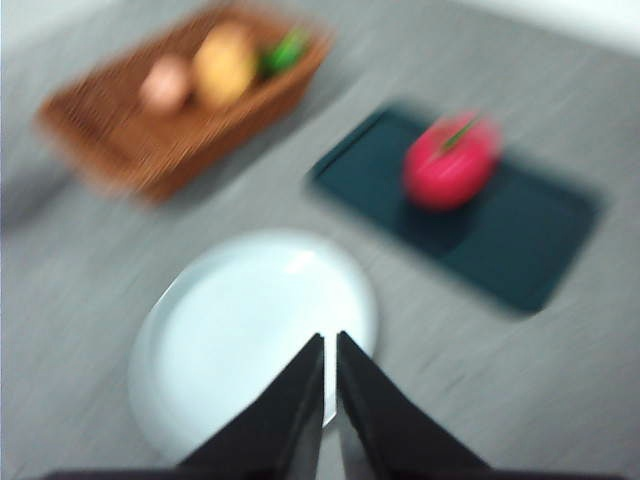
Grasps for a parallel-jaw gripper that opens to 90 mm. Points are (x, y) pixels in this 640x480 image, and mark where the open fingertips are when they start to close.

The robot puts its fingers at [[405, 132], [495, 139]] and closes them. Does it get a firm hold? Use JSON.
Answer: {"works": false, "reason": "slips"}

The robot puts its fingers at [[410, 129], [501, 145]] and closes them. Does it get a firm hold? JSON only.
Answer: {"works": false, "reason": "slips"}

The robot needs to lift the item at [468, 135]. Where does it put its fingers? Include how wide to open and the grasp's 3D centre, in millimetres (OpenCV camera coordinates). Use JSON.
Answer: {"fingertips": [[401, 158], [497, 174]], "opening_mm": 90, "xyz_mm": [114, -69, 428]}

